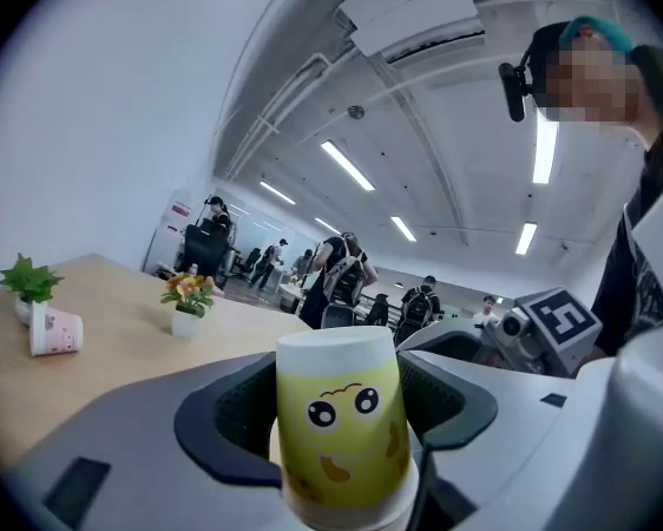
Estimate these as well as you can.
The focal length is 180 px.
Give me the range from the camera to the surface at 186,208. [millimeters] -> 1593 millimeters
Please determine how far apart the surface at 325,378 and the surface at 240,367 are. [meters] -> 0.045 meters
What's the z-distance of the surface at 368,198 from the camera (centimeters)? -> 496.8 centimeters
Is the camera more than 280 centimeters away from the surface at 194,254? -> no
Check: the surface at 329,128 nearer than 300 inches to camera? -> yes
